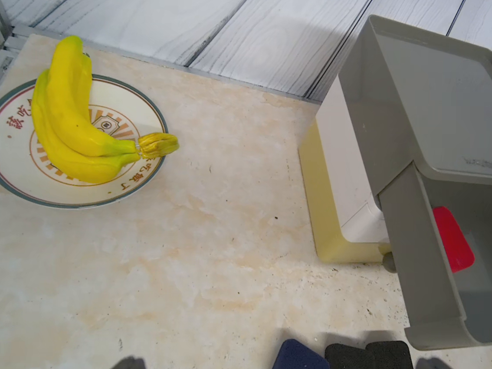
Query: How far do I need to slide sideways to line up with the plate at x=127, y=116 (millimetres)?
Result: 200 millimetres left.
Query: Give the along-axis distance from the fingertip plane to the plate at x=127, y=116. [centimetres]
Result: Approximately 34.9 centimetres.
